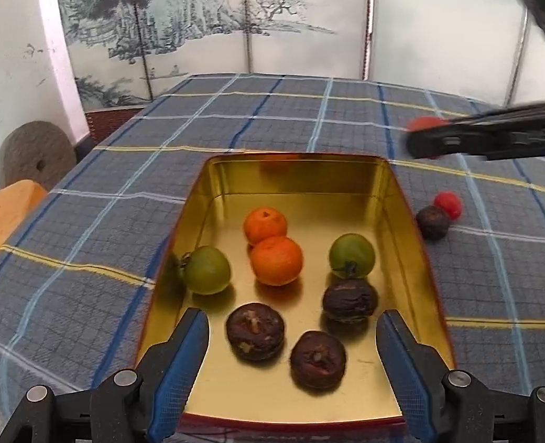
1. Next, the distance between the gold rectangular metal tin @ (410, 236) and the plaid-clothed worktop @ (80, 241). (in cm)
About 32 cm
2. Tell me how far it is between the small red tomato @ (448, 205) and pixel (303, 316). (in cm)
About 18 cm
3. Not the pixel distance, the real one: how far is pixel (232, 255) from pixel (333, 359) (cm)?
About 13 cm
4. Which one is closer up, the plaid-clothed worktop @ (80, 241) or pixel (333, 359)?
Pixel (333, 359)
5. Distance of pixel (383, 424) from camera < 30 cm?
Yep
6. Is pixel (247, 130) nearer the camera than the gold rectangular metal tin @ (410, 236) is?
Nope
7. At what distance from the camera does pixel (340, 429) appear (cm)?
About 13 cm
